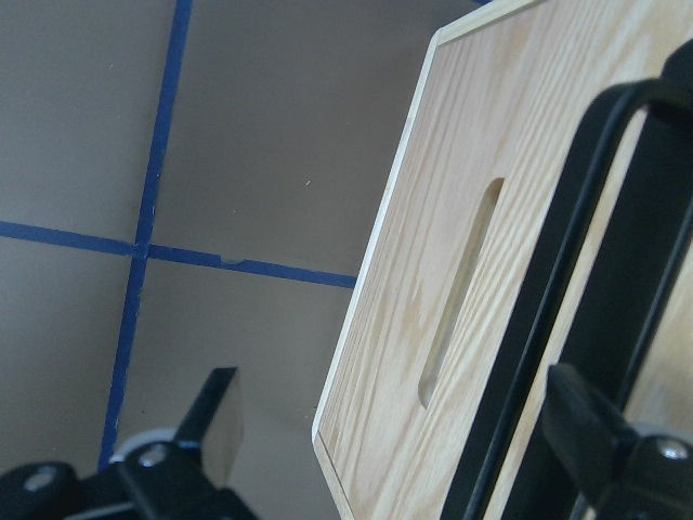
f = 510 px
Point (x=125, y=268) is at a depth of 35.5 centimeters.
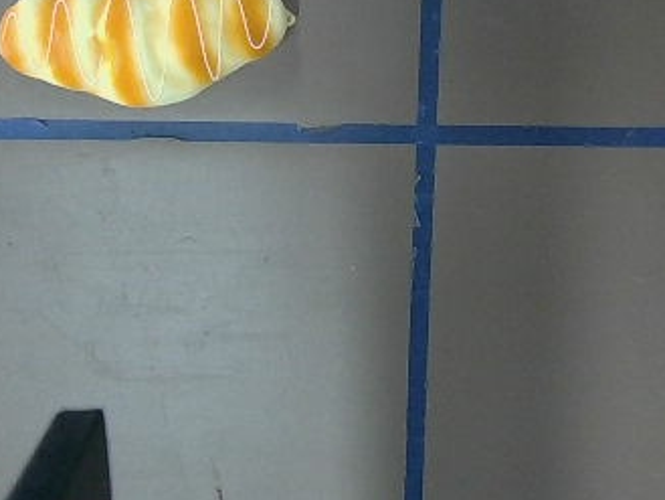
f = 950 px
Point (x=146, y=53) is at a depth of 42.0 centimeters.
